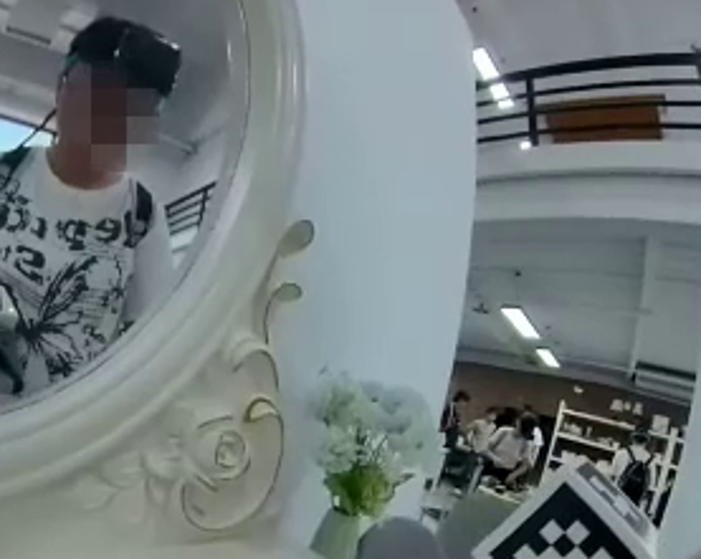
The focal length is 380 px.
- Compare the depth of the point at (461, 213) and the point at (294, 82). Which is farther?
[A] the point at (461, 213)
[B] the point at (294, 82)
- [A]
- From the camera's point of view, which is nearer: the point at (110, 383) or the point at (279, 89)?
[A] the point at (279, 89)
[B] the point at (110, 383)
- [B]
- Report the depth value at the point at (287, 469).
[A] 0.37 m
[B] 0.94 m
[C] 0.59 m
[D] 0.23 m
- [A]
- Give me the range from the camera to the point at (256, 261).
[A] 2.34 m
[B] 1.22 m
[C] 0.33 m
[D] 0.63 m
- [C]
